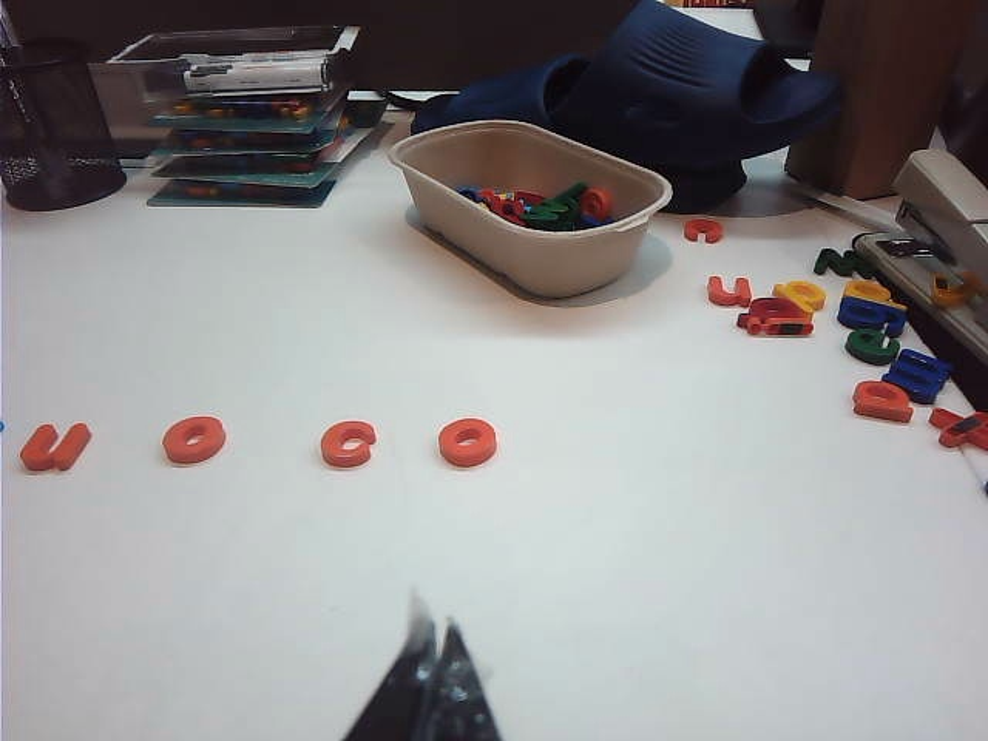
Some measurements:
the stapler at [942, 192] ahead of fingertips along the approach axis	30.6 centimetres
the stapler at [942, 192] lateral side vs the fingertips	right
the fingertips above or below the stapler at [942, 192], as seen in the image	below
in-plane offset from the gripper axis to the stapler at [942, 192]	23.3 centimetres to the right, then 3.3 centimetres down
